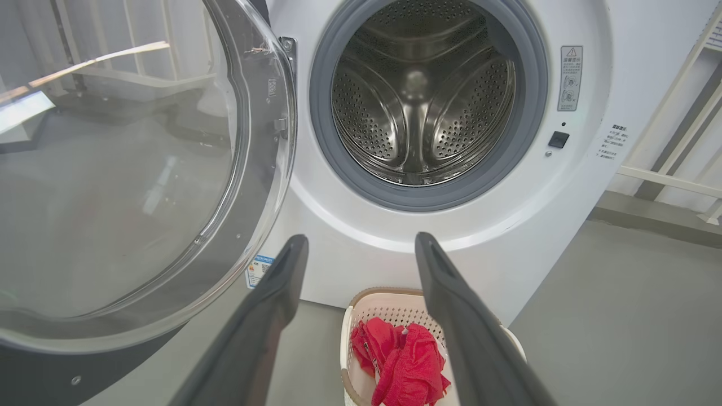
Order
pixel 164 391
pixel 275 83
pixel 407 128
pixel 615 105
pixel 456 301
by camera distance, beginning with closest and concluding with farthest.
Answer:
1. pixel 456 301
2. pixel 275 83
3. pixel 615 105
4. pixel 164 391
5. pixel 407 128

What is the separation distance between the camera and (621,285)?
2.758 ft

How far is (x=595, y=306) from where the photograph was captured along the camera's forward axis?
747mm

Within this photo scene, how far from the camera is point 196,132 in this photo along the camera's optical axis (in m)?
0.265

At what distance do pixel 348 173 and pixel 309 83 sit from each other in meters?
0.158

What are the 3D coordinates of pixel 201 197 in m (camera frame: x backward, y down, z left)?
(-0.298, 0.002, 0.173)

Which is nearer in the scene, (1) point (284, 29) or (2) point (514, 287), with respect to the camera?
(1) point (284, 29)

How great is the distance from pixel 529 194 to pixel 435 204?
0.493 feet

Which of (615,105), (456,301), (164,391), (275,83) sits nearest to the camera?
(456,301)

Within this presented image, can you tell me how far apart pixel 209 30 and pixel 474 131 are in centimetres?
63.7

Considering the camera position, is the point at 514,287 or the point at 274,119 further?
the point at 514,287

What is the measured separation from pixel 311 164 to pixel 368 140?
0.313 meters

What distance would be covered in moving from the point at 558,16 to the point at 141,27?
0.439m

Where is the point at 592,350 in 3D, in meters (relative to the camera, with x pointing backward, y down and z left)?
(-0.625, 0.369, -0.557)

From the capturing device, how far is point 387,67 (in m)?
0.654

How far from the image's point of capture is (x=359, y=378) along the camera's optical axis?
0.505m

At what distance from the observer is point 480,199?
1.529 feet

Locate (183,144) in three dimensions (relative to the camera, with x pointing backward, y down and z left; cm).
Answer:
(-25.7, -4.9, 16.8)

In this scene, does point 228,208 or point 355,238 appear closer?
point 228,208

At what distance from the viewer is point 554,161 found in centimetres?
41.3

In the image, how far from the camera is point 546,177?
42.7cm

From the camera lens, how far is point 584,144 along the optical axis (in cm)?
38.5

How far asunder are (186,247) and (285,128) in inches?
6.59
